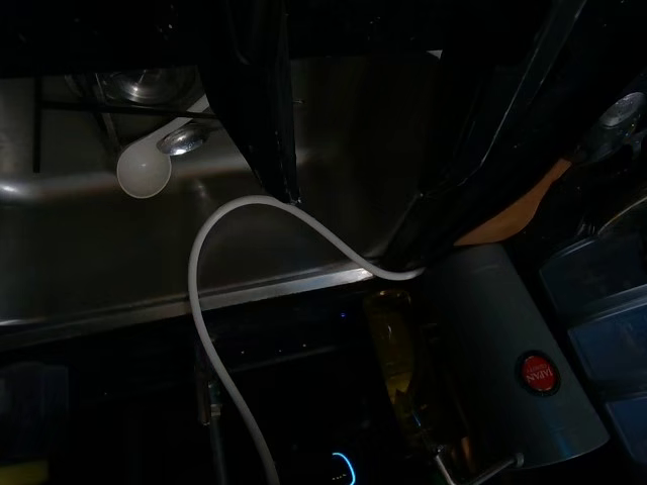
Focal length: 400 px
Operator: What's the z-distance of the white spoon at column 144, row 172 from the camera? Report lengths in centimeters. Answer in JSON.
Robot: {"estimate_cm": 51.1}
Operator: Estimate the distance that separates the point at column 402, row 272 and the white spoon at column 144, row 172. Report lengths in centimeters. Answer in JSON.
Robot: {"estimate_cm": 36.1}
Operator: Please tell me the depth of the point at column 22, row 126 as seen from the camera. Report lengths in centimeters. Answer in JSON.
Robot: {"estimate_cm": 44.7}
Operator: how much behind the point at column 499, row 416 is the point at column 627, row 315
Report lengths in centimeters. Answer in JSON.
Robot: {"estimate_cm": 8.8}
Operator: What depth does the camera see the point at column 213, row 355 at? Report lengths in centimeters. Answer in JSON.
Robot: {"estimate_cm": 47.9}
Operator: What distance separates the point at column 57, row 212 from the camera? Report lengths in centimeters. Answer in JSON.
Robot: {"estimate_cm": 50.6}
